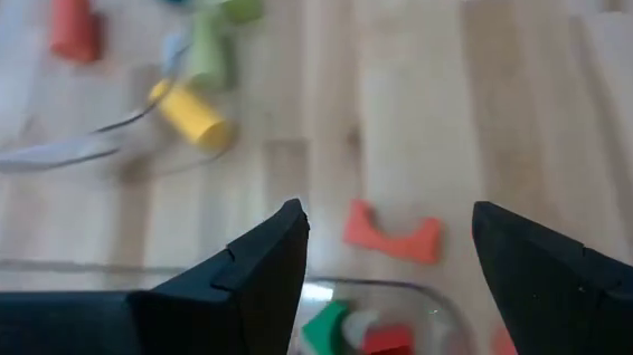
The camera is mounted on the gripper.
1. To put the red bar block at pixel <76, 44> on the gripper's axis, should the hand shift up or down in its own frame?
up
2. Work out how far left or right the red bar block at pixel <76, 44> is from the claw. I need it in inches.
left: 10.0 in
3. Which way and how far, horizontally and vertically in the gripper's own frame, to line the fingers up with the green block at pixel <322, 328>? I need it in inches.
left: 1.2 in and down: 4.7 in
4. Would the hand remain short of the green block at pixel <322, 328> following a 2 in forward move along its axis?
yes
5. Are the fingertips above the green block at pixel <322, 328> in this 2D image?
yes
